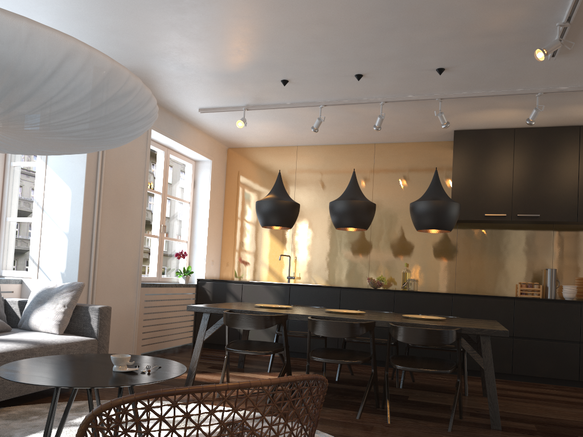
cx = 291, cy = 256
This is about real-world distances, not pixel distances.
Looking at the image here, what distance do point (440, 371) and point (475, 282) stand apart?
3.06 metres

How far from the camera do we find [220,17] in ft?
11.8

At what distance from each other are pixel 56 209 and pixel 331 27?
290cm

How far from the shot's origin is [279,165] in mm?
7023

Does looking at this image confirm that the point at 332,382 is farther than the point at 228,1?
Yes

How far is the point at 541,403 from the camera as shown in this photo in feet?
14.2

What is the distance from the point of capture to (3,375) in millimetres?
2139

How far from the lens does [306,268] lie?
6.82 m

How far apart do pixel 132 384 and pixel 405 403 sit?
260cm

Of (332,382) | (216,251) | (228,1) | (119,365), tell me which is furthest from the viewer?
(216,251)

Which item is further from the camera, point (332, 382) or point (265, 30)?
point (332, 382)

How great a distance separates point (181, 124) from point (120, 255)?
6.30ft

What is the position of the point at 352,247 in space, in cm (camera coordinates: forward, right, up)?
(663, 81, 12)

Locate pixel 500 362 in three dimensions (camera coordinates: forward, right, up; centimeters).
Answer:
(536, 223, -113)

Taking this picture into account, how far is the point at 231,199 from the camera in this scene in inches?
284

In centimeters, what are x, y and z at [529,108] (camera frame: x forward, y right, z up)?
(507, 240, 148)

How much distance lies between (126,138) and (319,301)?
412cm

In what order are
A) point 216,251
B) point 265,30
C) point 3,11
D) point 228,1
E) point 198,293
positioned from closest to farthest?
point 3,11, point 228,1, point 265,30, point 198,293, point 216,251

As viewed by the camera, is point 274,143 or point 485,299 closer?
point 485,299

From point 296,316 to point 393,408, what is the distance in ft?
3.36

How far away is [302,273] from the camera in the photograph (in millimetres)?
6827

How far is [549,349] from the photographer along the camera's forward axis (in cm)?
522

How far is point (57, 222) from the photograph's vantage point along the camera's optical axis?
461 centimetres
